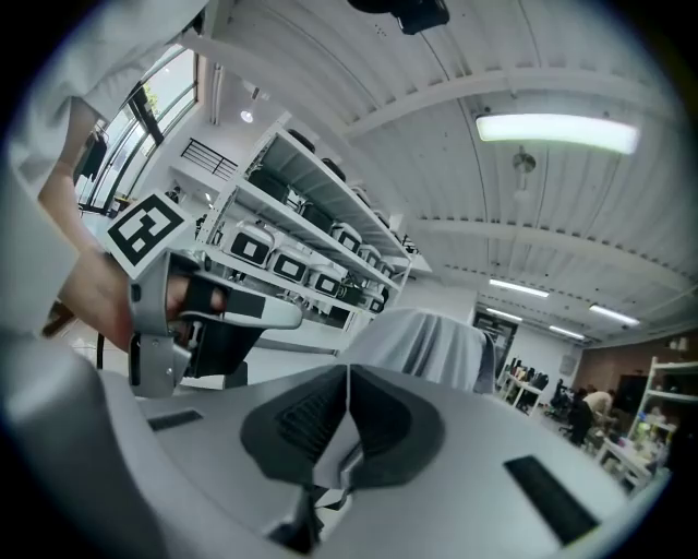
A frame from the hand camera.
The distance from the camera to the spot at pixel (389, 143) comes out to 159.2 centimeters.
Along the camera's viewing axis, the spot at pixel (301, 207) is 116.7 centimeters out.
The picture puts the spot at pixel (423, 336) at a depth of 21.3 centimeters.
